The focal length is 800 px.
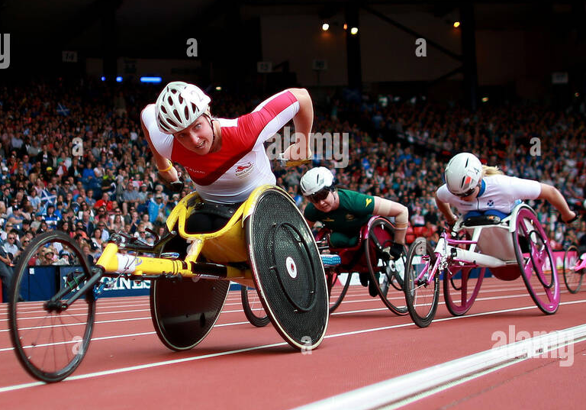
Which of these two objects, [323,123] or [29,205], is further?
[323,123]

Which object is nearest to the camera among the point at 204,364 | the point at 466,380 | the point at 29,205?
the point at 466,380

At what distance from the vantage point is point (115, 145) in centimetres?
2057

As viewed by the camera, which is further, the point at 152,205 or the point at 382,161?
the point at 382,161

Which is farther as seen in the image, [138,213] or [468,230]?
[138,213]

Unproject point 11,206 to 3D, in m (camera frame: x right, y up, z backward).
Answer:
(-5.48, -0.03, -15.80)

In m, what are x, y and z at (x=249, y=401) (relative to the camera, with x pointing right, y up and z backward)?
(-0.19, -0.84, -3.49)

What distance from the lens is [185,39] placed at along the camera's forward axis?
30.3 m

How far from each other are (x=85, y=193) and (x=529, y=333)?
492 inches

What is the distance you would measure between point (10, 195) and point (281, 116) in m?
12.9

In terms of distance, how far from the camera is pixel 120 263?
4.08 meters

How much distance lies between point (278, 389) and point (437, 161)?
23437 mm

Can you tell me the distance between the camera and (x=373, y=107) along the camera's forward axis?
98.7 ft

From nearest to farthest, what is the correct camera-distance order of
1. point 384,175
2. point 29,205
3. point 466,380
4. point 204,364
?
point 466,380 < point 204,364 < point 29,205 < point 384,175

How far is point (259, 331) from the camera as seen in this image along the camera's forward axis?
6842mm

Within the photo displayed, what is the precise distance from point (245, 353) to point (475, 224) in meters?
3.35

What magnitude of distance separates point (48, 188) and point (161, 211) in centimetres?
262

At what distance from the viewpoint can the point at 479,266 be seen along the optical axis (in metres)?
7.95

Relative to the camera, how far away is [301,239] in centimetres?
521

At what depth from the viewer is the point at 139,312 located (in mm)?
9808

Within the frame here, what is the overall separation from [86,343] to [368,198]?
4.33 metres

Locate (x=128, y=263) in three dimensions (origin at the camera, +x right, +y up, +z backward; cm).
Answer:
(-84, -30, -414)

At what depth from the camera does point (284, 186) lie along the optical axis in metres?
20.3
